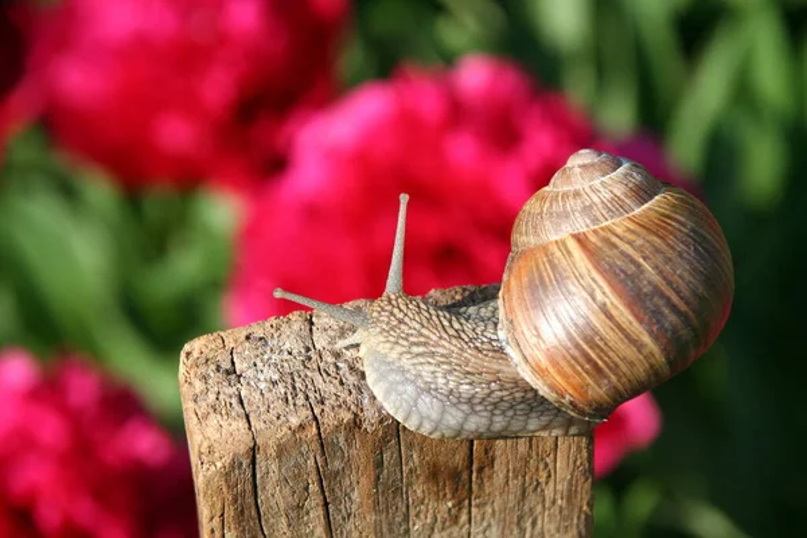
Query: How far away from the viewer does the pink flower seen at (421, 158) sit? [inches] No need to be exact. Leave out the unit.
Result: 16
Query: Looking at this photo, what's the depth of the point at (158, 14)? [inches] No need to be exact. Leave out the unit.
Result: 19
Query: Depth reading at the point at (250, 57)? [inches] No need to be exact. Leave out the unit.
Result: 19
